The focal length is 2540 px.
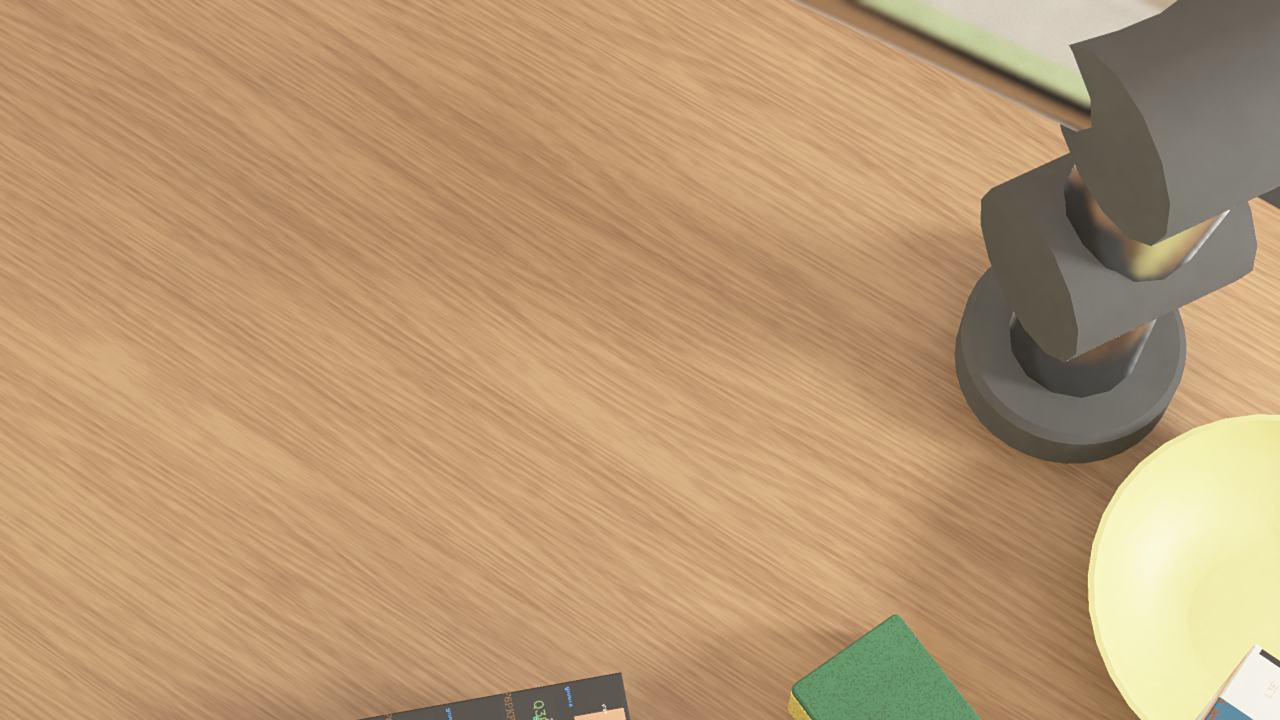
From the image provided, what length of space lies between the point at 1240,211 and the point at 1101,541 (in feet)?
0.603

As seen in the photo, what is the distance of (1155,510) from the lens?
1.259 metres

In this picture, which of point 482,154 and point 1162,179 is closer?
point 1162,179

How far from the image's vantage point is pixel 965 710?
47.29 inches

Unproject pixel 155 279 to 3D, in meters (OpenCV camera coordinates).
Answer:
(-0.254, -0.042, 1.329)

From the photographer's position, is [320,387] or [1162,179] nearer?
[1162,179]

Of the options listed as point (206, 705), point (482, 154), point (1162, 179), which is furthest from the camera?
point (482, 154)

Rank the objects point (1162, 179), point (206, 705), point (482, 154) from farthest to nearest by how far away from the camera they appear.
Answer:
point (482, 154), point (206, 705), point (1162, 179)

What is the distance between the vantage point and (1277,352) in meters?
1.316

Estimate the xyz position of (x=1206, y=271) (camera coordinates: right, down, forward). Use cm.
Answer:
(25.6, -4.0, 114.6)

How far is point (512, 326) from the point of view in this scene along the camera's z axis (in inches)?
51.94

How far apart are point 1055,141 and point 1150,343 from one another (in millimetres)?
142

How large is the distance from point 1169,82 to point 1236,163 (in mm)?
42

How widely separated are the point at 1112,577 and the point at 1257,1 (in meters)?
0.351

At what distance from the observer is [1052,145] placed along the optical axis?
1362 mm

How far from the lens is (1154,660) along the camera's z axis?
4.069 feet

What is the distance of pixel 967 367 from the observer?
1277 mm

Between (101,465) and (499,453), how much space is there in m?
0.202

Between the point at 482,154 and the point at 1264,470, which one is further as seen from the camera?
the point at 482,154

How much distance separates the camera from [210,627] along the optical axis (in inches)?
49.40

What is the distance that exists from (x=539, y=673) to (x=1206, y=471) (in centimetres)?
34.6

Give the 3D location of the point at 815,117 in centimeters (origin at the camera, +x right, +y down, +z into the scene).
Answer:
(9.5, -13.1, 136.8)

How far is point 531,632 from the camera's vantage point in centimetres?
125.5
